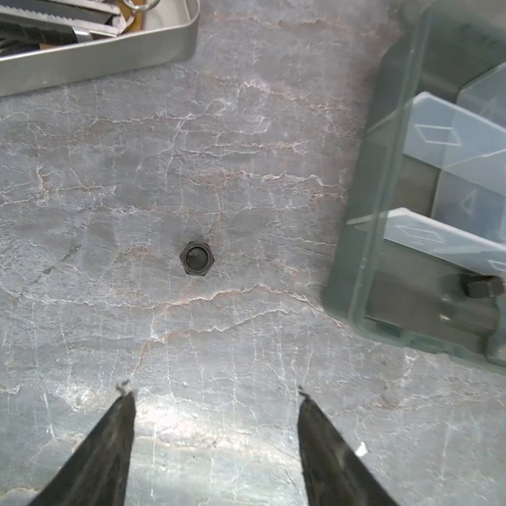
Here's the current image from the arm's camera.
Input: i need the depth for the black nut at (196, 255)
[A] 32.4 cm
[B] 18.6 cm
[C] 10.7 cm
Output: B
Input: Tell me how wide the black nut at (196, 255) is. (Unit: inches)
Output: 0.8 in
